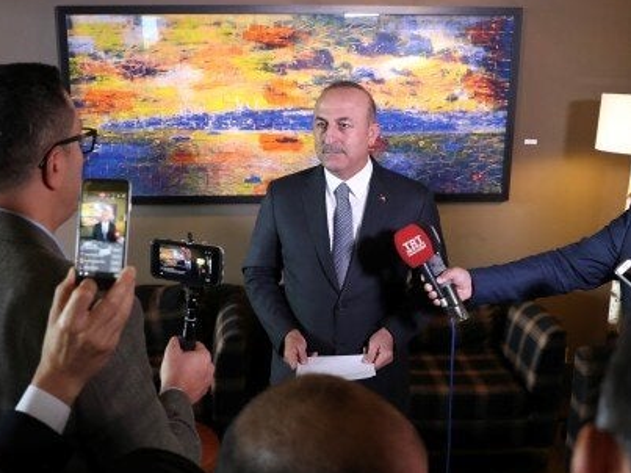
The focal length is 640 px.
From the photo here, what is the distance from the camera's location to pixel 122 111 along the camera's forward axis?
3494mm

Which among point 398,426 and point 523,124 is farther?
point 523,124

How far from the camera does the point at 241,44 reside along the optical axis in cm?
343

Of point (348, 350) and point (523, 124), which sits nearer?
point (348, 350)

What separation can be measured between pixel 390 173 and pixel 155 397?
132cm

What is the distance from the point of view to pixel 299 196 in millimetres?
2096

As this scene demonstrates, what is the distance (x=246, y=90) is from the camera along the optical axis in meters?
3.49

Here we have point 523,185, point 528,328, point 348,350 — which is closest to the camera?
point 348,350

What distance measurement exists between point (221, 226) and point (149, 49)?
1022 millimetres

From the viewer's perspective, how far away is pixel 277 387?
2.09 ft

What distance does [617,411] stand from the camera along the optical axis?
503 mm

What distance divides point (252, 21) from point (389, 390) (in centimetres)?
220

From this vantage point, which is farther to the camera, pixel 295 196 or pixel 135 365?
pixel 295 196

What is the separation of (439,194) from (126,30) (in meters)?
1.91

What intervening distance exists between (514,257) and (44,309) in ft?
11.0

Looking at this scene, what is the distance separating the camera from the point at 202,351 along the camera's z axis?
1.24 metres

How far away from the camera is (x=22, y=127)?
997 millimetres

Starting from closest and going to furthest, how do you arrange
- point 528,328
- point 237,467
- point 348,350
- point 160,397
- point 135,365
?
point 237,467, point 135,365, point 160,397, point 348,350, point 528,328

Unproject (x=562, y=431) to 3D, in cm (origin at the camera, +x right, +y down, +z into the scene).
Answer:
(134, 106, 345)

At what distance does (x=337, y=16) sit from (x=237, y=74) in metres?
0.62

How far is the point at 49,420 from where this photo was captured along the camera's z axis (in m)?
0.81

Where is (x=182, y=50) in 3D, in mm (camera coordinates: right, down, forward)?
(-703, -982, 3424)

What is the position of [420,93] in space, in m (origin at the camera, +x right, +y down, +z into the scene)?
(0.58, -0.79, 3.54)
